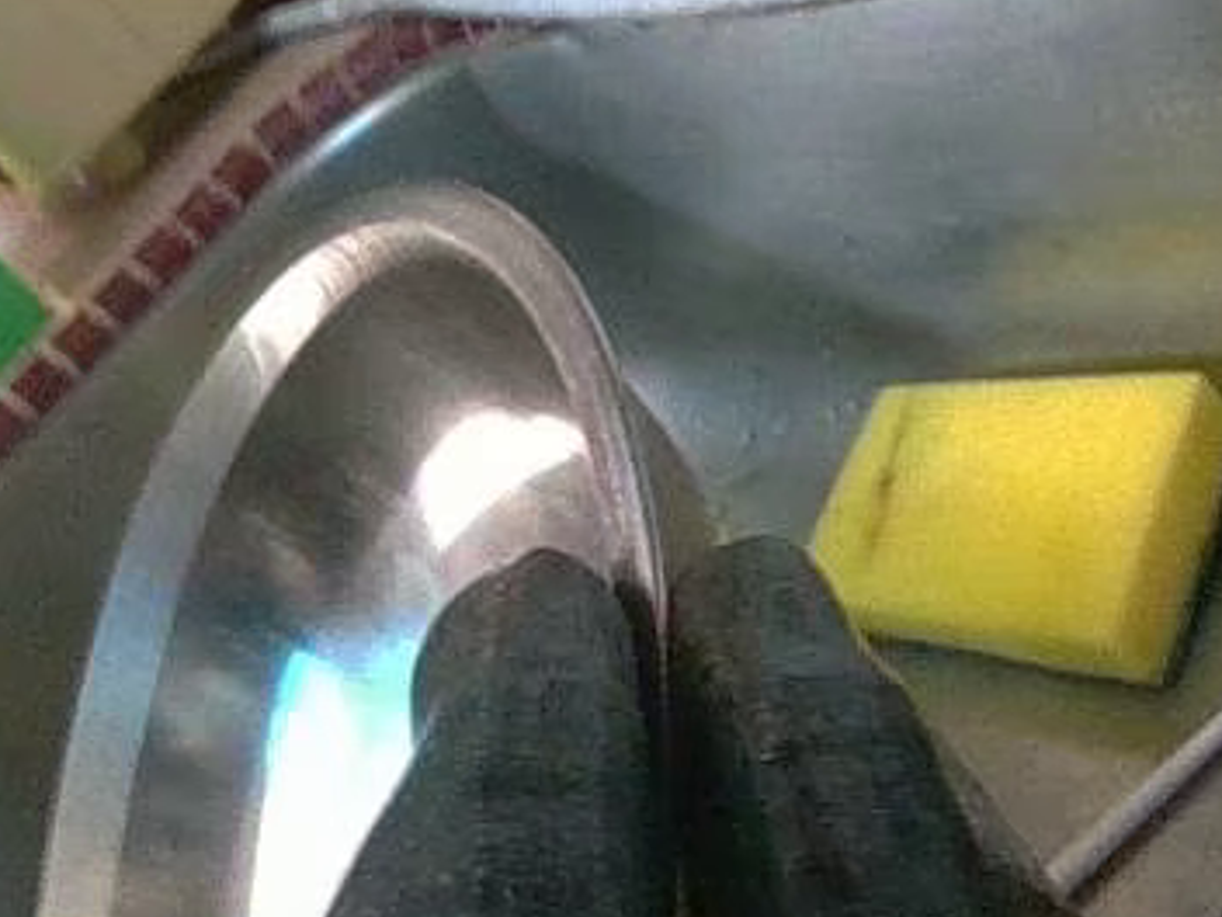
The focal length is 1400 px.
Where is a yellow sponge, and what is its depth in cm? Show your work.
Location: (1032, 515)
Endpoints: (837, 477), (1221, 537)
Size in pixels = sqrt((1221 - 837)^2 + (537 - 477)^2) = 389 px
Real size: about 9.1 cm
Depth = focal length * real size / size in pixels = 1400 * 9.1 / 389 = 32.8 cm
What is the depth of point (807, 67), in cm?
28.7
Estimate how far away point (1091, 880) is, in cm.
27.0
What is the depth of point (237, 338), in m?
0.203
